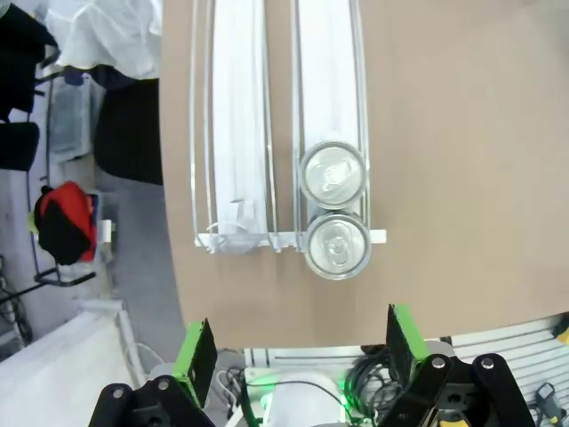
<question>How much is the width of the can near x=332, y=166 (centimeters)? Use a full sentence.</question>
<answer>A grasp on the can near x=332, y=166 requires a jaw opening of about 5.1 centimeters.</answer>
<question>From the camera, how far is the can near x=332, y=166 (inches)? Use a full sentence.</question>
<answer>The camera is separated from the can near x=332, y=166 by 9.6 inches.</answer>
